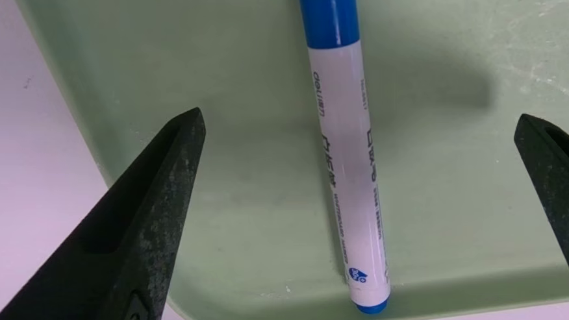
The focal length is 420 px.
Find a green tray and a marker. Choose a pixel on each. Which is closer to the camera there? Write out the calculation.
Green tray: at (431, 215), depth ~ 15.9 cm
Marker: at (345, 164), depth ~ 13.3 cm
Depths: 13.3 < 15.9
Closer: marker
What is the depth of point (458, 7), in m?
0.126
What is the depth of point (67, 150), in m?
0.151
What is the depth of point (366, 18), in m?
0.127
